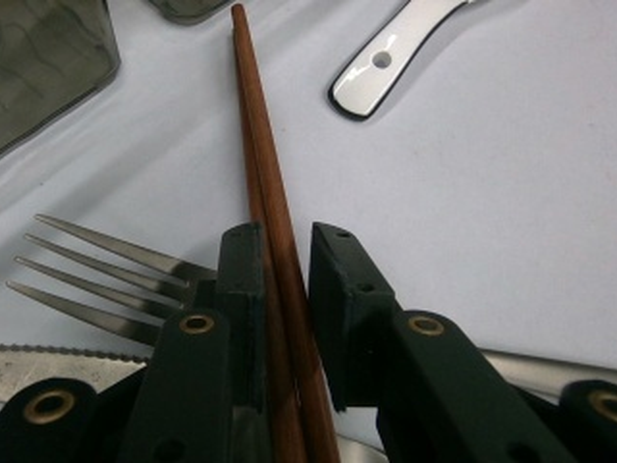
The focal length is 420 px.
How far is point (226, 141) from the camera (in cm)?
13.5
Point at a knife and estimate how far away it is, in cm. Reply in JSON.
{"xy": [363, 83], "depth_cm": 14.0}
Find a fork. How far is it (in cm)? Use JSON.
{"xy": [172, 288], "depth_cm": 11.4}
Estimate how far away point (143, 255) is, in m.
0.12
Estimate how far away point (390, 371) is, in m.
0.07
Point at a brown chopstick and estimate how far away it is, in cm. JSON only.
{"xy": [267, 188], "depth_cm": 10.6}
